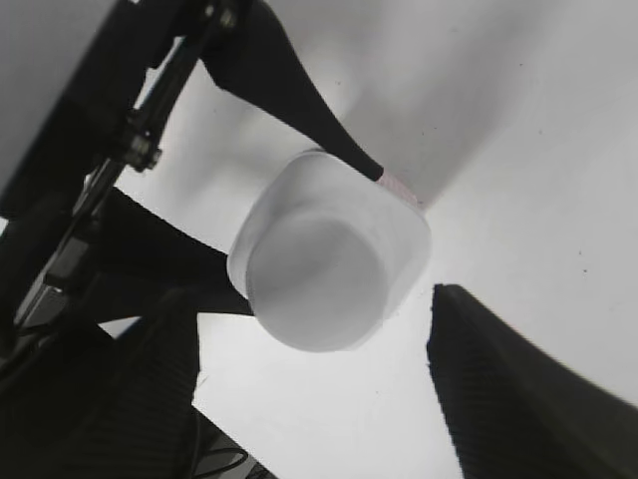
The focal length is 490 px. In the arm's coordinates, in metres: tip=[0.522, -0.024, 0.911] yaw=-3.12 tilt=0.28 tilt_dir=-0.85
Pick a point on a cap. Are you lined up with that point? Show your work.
Cap: at (316, 281)
Going straight down, the gripper lands at: (325, 302)
Gap right in the picture ~ -0.002 m
Gap up in the picture ~ 0.005 m
Picture right, in the arm's axes = (cos(yaw), sin(yaw)) = (cos(-3.12), sin(-3.12)) = (-1.000, -0.022)
Picture up, in the arm's axes = (-sin(yaw), cos(yaw)) = (0.022, -1.000)
Move = gap right * picture right + gap up * picture up = -0.002 * (-1.000, -0.022) + 0.005 * (0.022, -1.000) = (0.002, -0.005) m
New position = tip + move = (0.522, -0.024) + (0.002, -0.005) = (0.524, -0.029) m
Length of the move = sqrt(0.002**2 + (-0.005)**2) = 0.005 m
Lined up (within 0.02 m)? 0.005 < 0.02, so yes
